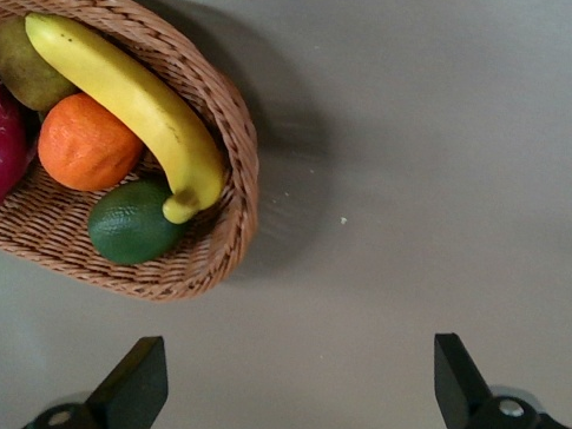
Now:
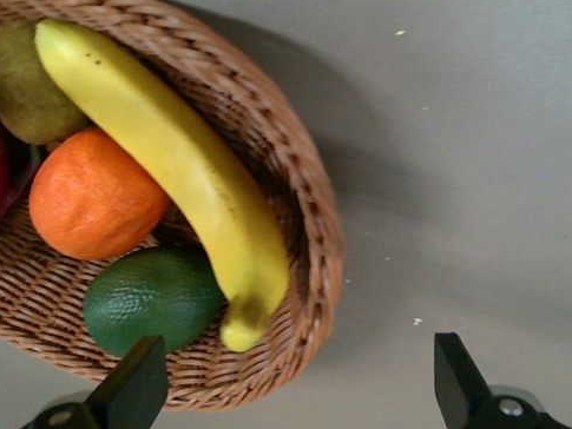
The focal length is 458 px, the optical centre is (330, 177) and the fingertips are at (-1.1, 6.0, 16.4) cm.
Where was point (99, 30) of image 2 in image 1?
[71, 17]
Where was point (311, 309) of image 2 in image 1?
[240, 203]
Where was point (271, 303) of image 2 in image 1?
[203, 196]
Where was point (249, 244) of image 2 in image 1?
[189, 158]
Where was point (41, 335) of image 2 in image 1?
[64, 258]
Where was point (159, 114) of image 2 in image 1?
[119, 74]
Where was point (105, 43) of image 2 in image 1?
[76, 26]
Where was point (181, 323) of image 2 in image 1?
[156, 230]
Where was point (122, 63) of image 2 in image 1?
[89, 39]
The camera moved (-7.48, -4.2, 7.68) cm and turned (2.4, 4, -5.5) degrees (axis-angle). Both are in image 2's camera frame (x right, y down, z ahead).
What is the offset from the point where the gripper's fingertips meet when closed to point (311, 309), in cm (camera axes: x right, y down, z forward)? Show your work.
Same point in image 1: (240, 203)
Lens distortion: small
Corrected for the turn = (240, 203) rotated by (-2.4, -4, 5.5) degrees = (203, 212)
Parallax in x = 203 - 311 = -108 px
Pixels from centre = 203 - 330 = -127 px
Depth = (focal length · move right - pixels from centre · move ahead) / parallax = (458 · (-7.48) - (-127) · 7.68) / (-108) = (-3425.84 - (-975.36)) / (-108) = -2450.48 / (-108) = 22.7 cm
Right of the camera = (x - centre x) · depth / focal length = (311 - 330) · 22.7 / 458 = -0.9 cm
Down from the camera = (y - centre y) · depth / focal length = (309 - 177) · 22.7 / 458 = 6.5 cm
From the fingertips = (right, down, depth) - fingertips = (-0.9, 6.5, 22.7) - (-1.1, 6.0, 16.4) = (0.2, 0.5, 6.3) cm
Between the fingers? no
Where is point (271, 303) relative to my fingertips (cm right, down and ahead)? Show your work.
Same point in image 1: (203, 196)
Lens distortion: small
Corrected for the turn = (203, 196) rotated by (-2.4, -4, 5.5) degrees = (165, 202)
Parallax in x = 165 - 271 = -106 px
Pixels from centre = 165 - 330 = -165 px
Depth = (focal length · move right - pixels from centre · move ahead) / parallax = (458 · (-7.48) - (-165) · 7.68) / (-106) = (-3425.84 - (-1267.2)) / (-106) = -2158.64 / (-106) = 20.4 cm
Right of the camera = (x - centre x) · depth / focal length = (271 - 330) · 20.4 / 458 = -2.6 cm
Down from the camera = (y - centre y) · depth / focal length = (303 - 177) · 20.4 / 458 = 5.6 cm
From the fingertips = (right, down, depth) - fingertips = (-2.6, 5.6, 20.4) - (-1.1, 6.0, 16.4) = (-1.5, -0.4, 4.0) cm
Between the fingers? no
